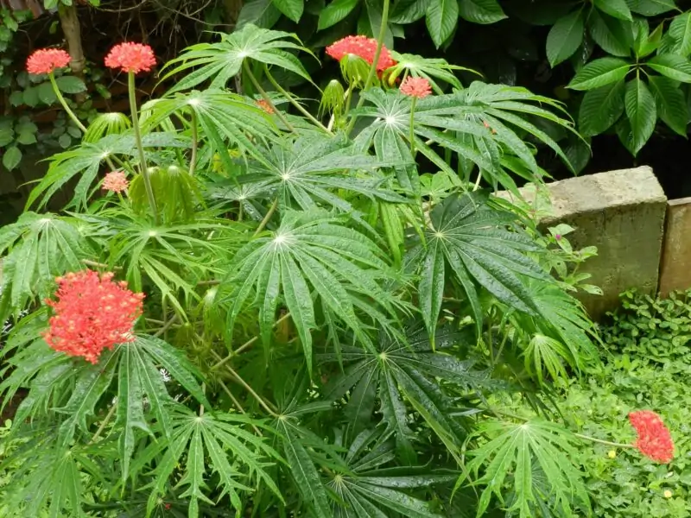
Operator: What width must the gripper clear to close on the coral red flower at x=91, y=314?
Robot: 0.11 meters
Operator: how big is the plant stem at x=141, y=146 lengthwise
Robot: 0.18 meters
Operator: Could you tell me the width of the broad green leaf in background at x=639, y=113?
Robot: 0.07 meters
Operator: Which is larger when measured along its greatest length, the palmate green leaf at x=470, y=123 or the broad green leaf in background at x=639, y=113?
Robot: the palmate green leaf
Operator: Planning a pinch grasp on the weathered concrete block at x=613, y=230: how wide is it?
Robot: 0.29 meters
